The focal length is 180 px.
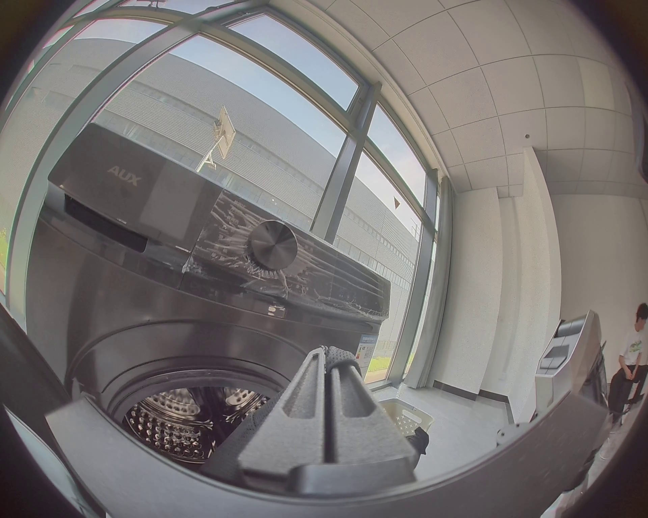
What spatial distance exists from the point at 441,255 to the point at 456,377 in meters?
1.558

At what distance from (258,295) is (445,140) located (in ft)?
8.536

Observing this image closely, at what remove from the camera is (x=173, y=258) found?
0.476ft

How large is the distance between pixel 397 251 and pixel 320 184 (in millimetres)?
1040

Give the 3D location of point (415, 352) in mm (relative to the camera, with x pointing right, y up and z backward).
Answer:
(1046, -1071, -1726)

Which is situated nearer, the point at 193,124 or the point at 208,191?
the point at 208,191

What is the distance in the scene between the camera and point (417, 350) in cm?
172.1

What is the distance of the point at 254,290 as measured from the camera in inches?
7.90

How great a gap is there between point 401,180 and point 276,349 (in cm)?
185.8

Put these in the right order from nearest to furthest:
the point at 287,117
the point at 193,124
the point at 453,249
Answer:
the point at 193,124 → the point at 287,117 → the point at 453,249

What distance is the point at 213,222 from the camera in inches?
6.72

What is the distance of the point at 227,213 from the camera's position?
183 mm

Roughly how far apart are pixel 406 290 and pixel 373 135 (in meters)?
1.650

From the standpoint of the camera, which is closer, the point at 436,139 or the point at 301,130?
the point at 301,130

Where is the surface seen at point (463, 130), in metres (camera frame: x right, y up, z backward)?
(1.584, 1.476, -1.362)

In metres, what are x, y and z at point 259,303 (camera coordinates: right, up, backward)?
(-0.081, -0.055, -0.206)

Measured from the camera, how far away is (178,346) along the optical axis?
15.1cm

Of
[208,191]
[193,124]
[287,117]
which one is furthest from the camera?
[287,117]

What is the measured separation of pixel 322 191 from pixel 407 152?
155.0 cm

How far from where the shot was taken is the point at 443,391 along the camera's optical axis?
157.5 cm

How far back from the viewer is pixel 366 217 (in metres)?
1.356

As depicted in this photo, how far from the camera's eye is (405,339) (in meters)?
1.760

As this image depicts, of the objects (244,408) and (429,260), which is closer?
(244,408)
